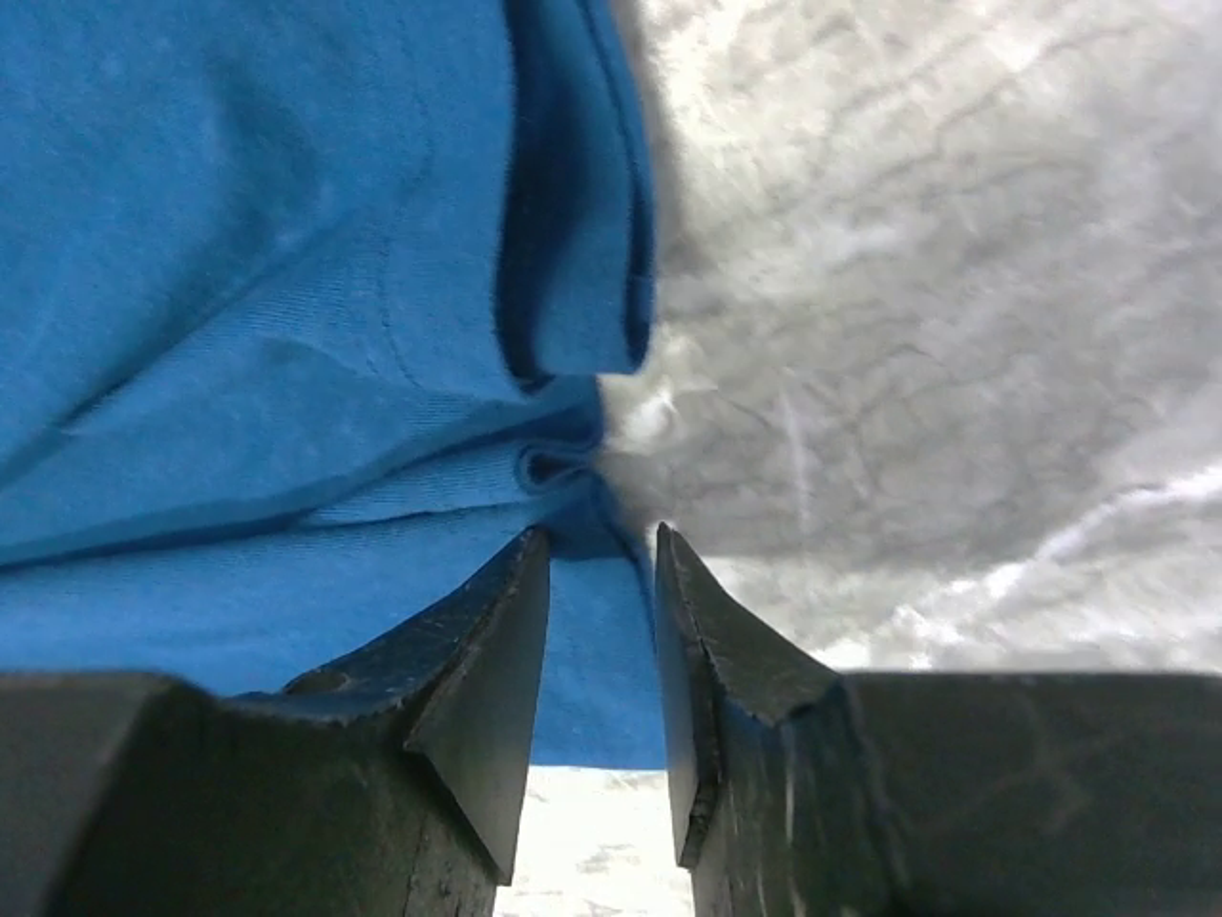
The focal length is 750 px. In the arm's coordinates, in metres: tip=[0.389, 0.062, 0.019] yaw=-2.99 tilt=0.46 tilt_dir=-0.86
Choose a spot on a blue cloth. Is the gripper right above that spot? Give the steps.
Blue cloth: pixel (329, 243)
Where the gripper would land: (603, 539)
Error right in the picture ≈ -0.050 m
Error up in the picture ≈ 0.057 m
Picture right, in the arm's axes = (cos(yaw), sin(yaw)) = (cos(-2.99), sin(-2.99)) = (-0.989, -0.151)
Picture up, in the arm's axes = (-sin(yaw), cos(yaw)) = (0.151, -0.989)
Move = error right * picture right + error up * picture up = -0.050 * (-0.989, -0.151) + 0.057 * (0.151, -0.989) = (0.058, -0.049) m
New position = tip + move = (0.389, 0.062) + (0.058, -0.049) = (0.447, 0.013) m
Length of the move = sqrt(0.058^2 + (-0.049)^2) = 0.076 m
Lined up (within 0.02 m)? 0.076 >= 0.02, so no
